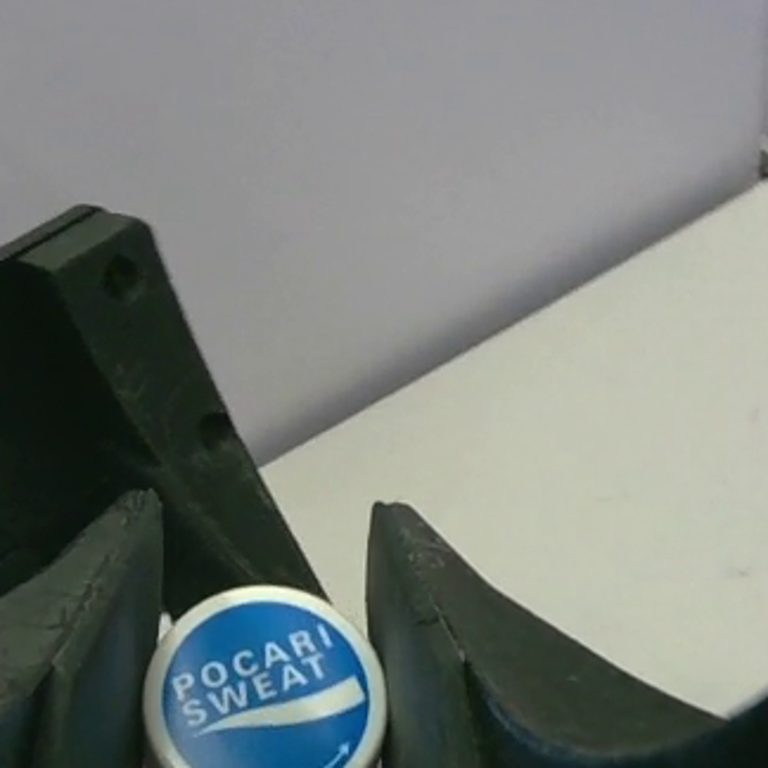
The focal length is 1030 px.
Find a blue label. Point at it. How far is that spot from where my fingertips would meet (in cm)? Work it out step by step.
Where the fingertips would meet: pixel (263, 518), depth: about 14.9 cm
Blue label: pixel (266, 679), depth: about 12.3 cm
Forward = object depth - fingertip depth = 12.3 - 14.9 = -2.6 cm
Right of the fingertips: about 0.1 cm
Down from the fingertips: about 1.6 cm
Total distance = sqrt(forward^2 + right^2 + down^2) = sqrt((-2.6)^2 + 0.1^2 + 1.6^2) = 3.1 cm
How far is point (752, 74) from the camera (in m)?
0.82
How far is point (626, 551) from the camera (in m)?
0.70
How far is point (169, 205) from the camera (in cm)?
67.5
